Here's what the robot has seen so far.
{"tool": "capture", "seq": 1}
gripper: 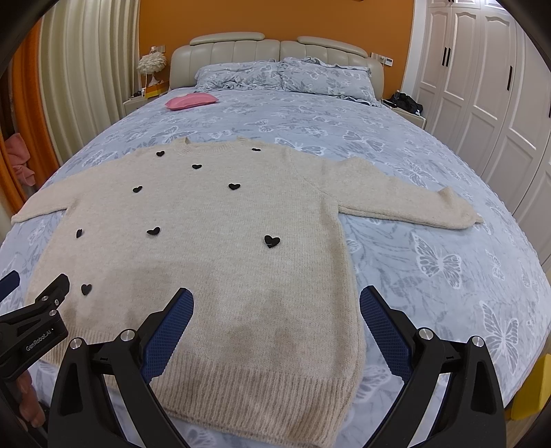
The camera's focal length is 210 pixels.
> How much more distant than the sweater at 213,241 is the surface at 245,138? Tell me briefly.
Looks like 22.3 centimetres.
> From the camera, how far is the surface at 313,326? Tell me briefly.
About 19.0 centimetres from the camera.
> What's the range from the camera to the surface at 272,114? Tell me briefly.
I'd say 70.9 centimetres.
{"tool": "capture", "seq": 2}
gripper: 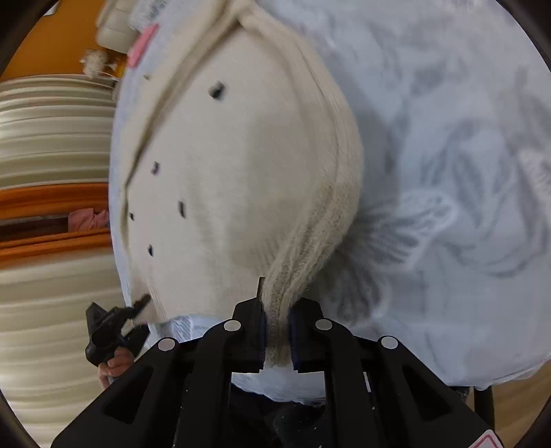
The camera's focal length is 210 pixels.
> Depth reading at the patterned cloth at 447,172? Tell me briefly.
That's 7.6 centimetres.
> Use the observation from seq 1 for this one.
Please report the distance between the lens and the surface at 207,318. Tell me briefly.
The camera is 19.0 centimetres from the surface at 207,318.
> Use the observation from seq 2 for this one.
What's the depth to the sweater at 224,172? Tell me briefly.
16.6 centimetres.
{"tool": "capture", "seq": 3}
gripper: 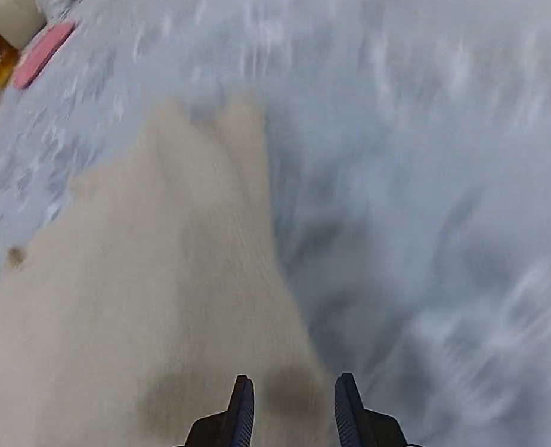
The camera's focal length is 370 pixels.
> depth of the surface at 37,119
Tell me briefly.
Looks like 57.8 centimetres.
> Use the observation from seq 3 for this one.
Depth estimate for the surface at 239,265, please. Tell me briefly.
Roughly 20.5 centimetres from the viewpoint.
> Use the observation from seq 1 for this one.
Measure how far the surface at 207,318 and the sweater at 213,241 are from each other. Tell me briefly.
10.0 centimetres
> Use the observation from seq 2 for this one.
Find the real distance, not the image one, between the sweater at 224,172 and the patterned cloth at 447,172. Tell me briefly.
The distance is about 15.6 centimetres.
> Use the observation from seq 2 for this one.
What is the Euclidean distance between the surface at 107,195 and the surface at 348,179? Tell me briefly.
I get 163.9 centimetres.
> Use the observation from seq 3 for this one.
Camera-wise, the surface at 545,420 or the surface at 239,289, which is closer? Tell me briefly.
That's the surface at 545,420.
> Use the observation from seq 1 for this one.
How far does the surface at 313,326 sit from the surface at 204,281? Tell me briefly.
approx 12.4 centimetres
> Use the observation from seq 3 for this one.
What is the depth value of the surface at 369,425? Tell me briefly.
Maybe 8.2 centimetres.
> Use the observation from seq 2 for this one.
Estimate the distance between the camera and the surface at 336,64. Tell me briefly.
The depth is 10.3 centimetres.
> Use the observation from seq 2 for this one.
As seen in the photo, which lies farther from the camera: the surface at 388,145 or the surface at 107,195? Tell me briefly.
The surface at 107,195, by depth.
